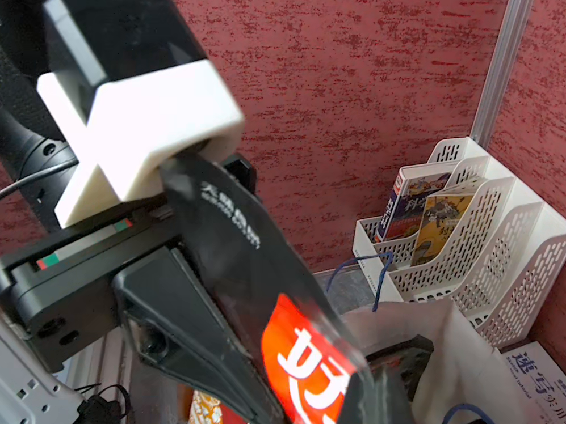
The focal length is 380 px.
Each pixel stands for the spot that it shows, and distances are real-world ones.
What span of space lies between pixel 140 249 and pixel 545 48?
0.747 m

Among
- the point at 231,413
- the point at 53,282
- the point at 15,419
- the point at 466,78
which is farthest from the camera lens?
the point at 466,78

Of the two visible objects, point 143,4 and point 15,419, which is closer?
point 143,4

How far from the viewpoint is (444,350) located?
472mm

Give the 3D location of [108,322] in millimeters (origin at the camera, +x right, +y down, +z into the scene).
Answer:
(-70, 42, 188)

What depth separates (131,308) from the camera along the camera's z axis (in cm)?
17.1

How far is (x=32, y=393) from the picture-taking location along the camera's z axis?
1.557ft

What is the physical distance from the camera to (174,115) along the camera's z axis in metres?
0.113

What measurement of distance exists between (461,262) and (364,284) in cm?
22.3

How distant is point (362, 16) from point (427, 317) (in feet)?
1.506

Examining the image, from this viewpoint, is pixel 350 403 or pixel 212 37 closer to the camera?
pixel 350 403

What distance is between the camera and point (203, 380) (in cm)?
17.5

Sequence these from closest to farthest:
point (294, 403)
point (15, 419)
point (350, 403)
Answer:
point (350, 403) → point (294, 403) → point (15, 419)

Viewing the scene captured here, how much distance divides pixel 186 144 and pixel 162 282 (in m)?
0.065

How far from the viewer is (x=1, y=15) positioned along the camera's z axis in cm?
18.3

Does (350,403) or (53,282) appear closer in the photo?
(350,403)

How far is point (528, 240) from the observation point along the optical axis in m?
0.664

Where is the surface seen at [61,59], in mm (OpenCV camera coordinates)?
(-58, -39, 117)

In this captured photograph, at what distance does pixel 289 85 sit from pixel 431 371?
1.547ft

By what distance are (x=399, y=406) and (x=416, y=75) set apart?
2.366ft

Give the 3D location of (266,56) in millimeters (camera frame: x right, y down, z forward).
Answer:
(-22, -237, 626)

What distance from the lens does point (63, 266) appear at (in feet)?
0.532

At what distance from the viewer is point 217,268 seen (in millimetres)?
145
